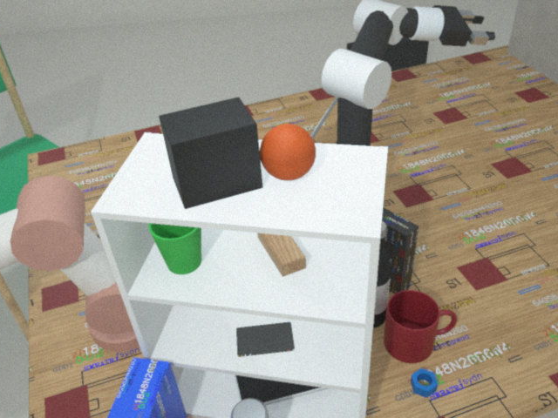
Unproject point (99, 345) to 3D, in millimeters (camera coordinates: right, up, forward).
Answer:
(-333, -253, 1035)

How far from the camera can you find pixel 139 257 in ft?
2.523

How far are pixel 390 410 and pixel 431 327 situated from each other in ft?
0.495

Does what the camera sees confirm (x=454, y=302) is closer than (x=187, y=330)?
No

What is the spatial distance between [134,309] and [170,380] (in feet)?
0.437

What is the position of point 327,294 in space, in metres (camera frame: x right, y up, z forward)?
(0.062, -0.111, 0.721)

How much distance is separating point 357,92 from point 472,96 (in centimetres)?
92.2

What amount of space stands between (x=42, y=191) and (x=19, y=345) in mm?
1186

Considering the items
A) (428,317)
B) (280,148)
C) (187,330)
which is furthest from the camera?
(428,317)

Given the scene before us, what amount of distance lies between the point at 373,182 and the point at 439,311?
1.278 feet

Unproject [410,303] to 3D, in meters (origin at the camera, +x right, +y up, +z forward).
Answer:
(0.236, -0.170, 1.007)

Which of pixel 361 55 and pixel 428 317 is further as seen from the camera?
pixel 428 317

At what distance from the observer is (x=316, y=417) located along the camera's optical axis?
90.4 cm

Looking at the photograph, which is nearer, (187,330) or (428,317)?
(187,330)

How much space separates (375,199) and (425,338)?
1.326 ft

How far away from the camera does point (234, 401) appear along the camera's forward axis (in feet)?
3.061

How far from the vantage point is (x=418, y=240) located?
1.213m

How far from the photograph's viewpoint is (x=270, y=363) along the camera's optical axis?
0.817m

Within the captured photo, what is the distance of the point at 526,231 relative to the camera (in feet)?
3.991

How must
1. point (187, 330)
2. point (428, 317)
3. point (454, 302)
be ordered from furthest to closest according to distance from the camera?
point (454, 302), point (428, 317), point (187, 330)

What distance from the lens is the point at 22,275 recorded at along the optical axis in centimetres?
209.1

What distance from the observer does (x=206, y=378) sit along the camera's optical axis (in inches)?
38.21

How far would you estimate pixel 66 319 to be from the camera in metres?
1.101
